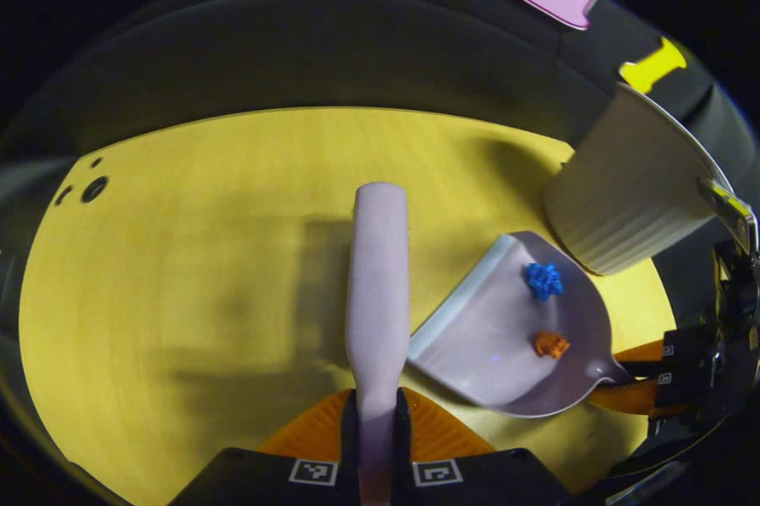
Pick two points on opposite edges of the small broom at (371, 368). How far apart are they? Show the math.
True span ≈ 2.5 cm
Opposite edges: (351, 368), (403, 368)
Apparent span = 403 − 351 = 52 px
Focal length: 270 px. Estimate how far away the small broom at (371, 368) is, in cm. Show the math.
Distance = focal length × true span / apparent span = 270 × 2.5 / 52 = 13.0 cm
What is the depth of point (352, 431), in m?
0.093
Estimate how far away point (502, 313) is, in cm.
23.0
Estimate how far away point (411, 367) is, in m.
0.197
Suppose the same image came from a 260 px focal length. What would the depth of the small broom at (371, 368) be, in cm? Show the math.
Distance = focal length × true span / apparent span = 260 × 2.5 / 52 = 12.5 cm
